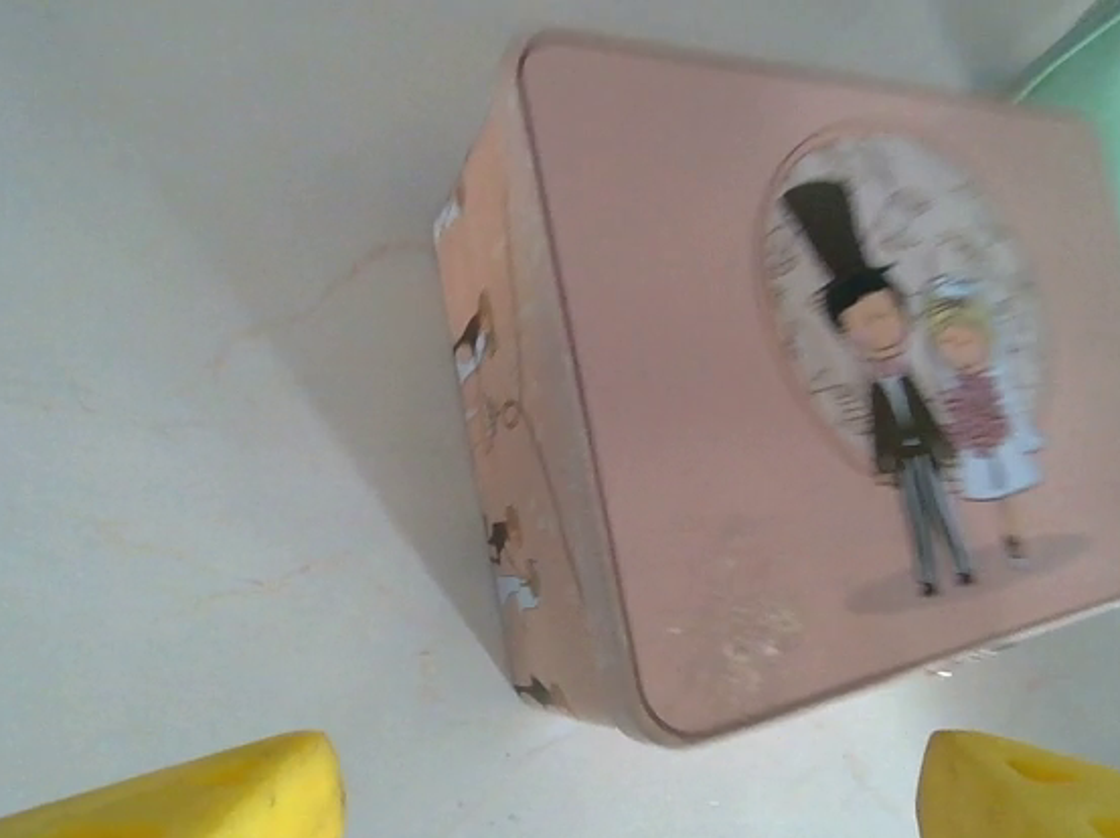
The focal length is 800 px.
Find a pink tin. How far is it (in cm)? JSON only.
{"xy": [776, 456], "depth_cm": 20.4}
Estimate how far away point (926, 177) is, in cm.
24.8
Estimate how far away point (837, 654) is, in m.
0.200
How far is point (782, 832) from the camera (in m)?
0.281
